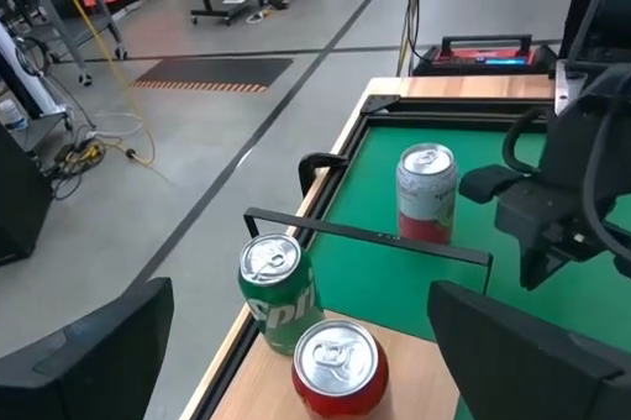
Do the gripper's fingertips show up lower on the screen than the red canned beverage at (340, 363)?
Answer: No.
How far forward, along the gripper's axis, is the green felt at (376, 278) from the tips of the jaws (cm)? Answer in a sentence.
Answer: The green felt at (376, 278) lies ahead of the gripper tips, along the gripper axis, by 34.1 centimeters.
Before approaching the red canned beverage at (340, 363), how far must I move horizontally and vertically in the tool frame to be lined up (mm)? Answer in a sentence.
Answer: The sideways and vertical offset from the gripper's axis to the red canned beverage at (340, 363) is 37 millimeters to the right and 112 millimeters down.
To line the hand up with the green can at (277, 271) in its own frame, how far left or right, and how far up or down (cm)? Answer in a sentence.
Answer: In the gripper frame, pointing the fingers straight at the green can at (277, 271) calls for a shift of 0.1 centimeters to the left and 8.6 centimeters down.
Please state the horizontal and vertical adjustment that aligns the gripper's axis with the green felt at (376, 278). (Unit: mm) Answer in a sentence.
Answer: In gripper coordinates, pointing the fingers straight at the green felt at (376, 278) calls for a shift of 124 millimeters to the right and 172 millimeters down.
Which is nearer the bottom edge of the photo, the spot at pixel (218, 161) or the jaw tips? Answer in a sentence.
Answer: The jaw tips are closer to the bottom edge than the spot at pixel (218, 161).
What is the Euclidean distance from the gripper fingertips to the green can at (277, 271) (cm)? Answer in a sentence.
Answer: The Euclidean distance from the gripper fingertips to the green can at (277, 271) is 20.8 centimeters.
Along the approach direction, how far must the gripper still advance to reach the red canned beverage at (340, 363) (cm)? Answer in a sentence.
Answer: The forward offset of the red canned beverage at (340, 363) from the gripper's fingertips along the tool axis is 11.1 centimeters.
